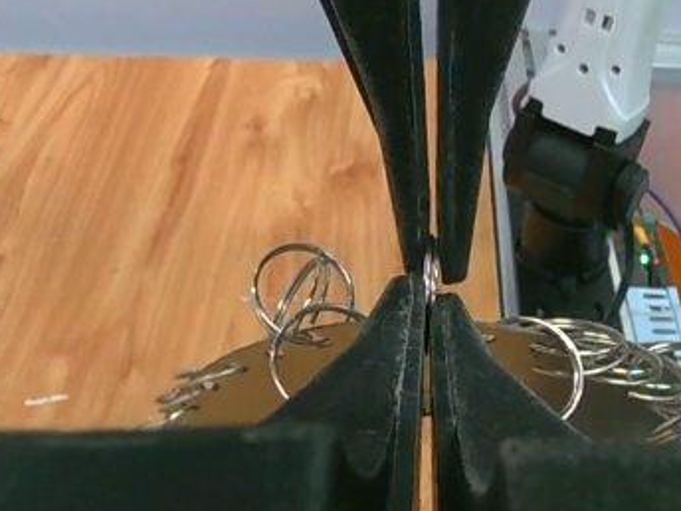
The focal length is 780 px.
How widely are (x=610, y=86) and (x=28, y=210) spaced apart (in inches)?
17.83

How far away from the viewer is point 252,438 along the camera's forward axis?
3.6 centimetres

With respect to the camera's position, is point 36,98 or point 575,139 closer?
point 575,139

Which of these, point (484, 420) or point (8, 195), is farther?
point (8, 195)

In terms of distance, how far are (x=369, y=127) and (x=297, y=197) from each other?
4.12 inches

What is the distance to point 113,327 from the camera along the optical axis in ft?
1.82

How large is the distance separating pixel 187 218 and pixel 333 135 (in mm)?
148

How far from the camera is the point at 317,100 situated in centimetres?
71.3

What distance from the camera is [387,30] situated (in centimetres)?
11.7

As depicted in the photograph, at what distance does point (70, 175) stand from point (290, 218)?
190 mm

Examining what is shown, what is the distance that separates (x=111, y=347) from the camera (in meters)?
0.54

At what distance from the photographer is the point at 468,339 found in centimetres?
11.0

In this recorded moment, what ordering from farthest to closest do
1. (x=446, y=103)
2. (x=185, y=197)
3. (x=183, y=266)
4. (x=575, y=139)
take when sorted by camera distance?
(x=185, y=197)
(x=183, y=266)
(x=575, y=139)
(x=446, y=103)

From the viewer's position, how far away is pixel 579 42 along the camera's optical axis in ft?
1.38

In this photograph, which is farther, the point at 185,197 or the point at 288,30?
the point at 288,30

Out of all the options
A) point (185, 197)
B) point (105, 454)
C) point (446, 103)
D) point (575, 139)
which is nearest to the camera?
point (105, 454)

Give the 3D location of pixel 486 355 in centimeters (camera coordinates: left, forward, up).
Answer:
(-2.0, 10.3, -1.3)

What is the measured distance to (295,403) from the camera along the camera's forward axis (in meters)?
0.09

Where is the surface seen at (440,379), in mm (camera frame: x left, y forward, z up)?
(-13, 97, -15)

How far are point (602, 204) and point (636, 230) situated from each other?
0.14 metres

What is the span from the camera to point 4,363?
54.0 centimetres

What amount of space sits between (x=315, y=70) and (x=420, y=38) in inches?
25.25

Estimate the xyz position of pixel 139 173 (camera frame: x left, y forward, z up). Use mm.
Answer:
(164, 657, 69)
